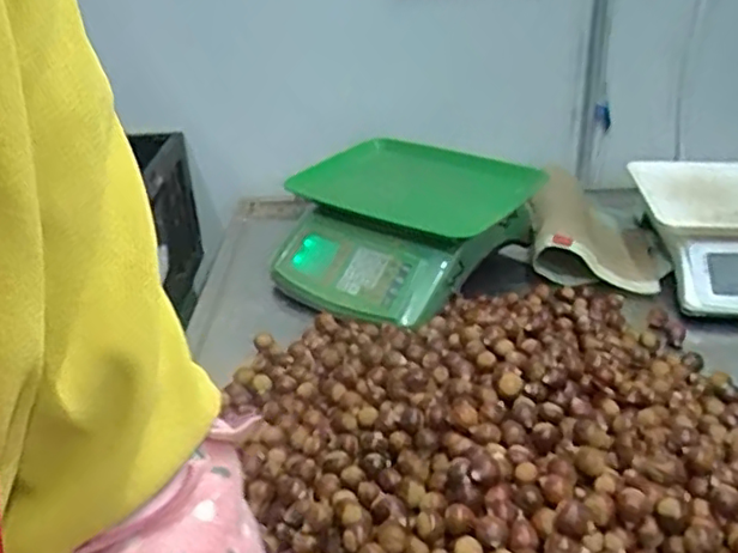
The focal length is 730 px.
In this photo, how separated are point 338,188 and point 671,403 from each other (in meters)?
0.45

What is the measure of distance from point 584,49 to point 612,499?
0.57 metres

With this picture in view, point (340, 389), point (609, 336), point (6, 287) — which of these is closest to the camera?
point (6, 287)

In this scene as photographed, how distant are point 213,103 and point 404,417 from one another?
80.6 cm

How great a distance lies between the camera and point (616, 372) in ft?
2.27

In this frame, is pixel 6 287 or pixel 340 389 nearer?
pixel 6 287

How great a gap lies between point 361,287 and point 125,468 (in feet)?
1.93

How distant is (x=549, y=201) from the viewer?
0.98 metres

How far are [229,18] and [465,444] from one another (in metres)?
0.90

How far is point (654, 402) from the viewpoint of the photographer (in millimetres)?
659

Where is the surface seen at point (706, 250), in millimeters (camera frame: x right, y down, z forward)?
(404, -31, 871)

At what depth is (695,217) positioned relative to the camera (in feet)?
3.04

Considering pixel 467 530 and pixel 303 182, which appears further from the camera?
pixel 303 182

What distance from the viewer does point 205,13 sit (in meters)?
1.23

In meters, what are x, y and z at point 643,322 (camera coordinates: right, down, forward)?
(0.313, 0.053, 0.828)

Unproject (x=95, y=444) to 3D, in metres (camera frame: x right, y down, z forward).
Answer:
(-0.099, 0.061, 0.263)

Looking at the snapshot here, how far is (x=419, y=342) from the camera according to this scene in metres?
0.76

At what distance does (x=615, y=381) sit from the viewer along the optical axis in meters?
0.69

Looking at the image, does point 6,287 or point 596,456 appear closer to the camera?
point 6,287

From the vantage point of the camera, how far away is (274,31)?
1.22 meters

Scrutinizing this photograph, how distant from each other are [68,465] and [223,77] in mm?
1073

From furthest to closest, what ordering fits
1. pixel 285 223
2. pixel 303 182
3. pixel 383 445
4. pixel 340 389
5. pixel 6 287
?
pixel 285 223 > pixel 303 182 > pixel 340 389 > pixel 383 445 > pixel 6 287

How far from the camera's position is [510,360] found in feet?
2.27
